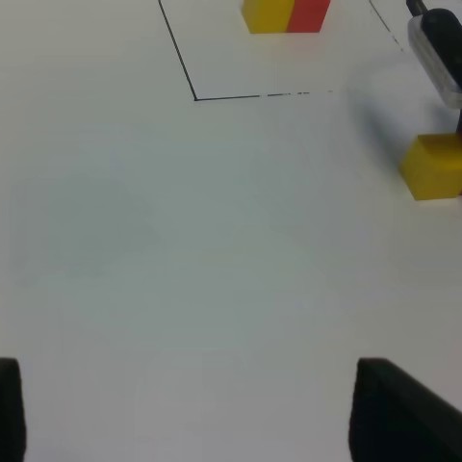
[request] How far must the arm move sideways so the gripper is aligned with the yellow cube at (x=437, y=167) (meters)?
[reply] right: 0.197 m
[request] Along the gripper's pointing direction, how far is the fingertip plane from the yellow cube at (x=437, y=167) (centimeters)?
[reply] about 32.9 cm
